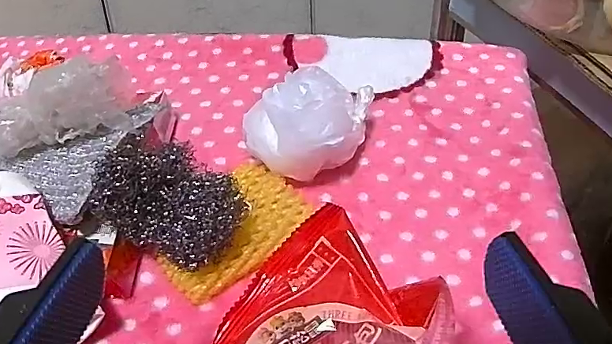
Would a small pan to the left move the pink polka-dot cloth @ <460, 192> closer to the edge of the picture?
Yes.
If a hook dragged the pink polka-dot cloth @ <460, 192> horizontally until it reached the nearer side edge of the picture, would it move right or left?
Right.
